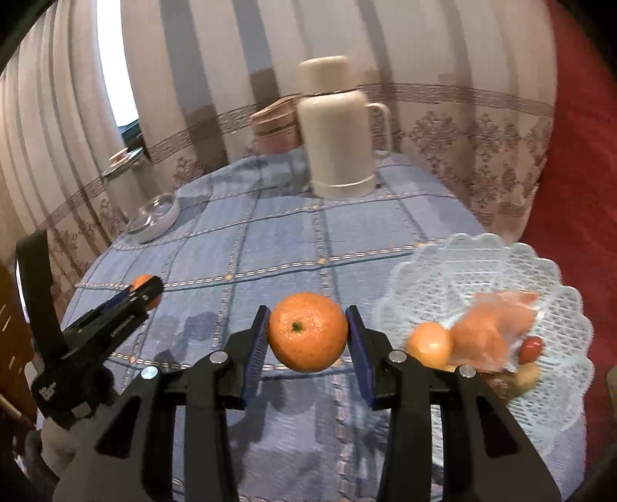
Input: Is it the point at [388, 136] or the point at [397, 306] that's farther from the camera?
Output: the point at [388, 136]
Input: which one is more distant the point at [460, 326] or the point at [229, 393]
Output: the point at [460, 326]
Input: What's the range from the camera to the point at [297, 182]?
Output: 0.466 m
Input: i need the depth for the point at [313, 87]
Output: 0.303 m
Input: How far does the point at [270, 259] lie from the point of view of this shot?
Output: 0.315 m
